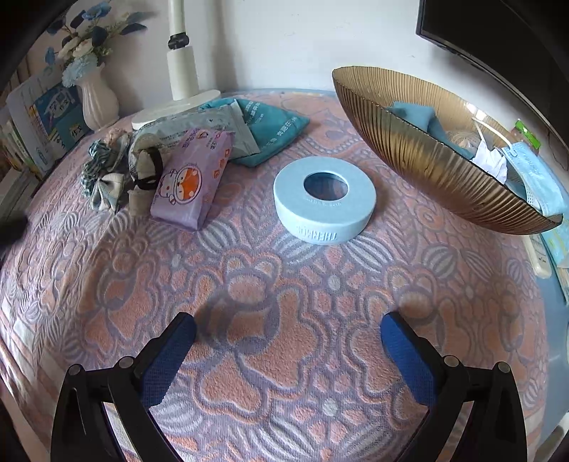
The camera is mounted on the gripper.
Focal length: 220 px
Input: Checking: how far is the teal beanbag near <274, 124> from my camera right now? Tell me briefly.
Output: Maybe 195mm.
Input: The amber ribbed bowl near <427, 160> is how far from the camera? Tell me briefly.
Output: Roughly 96mm from the viewpoint.
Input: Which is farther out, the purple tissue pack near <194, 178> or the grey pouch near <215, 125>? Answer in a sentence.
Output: It would be the grey pouch.
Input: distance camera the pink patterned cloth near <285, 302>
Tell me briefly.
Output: About 116mm from the camera.
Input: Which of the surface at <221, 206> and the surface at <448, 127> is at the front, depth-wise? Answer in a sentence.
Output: The surface at <221, 206> is nearer.
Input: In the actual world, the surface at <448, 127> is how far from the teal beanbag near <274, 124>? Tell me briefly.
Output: ~245mm
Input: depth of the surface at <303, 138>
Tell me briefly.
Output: Looks like 203mm.
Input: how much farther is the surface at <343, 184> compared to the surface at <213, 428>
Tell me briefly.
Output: Just about 65mm.
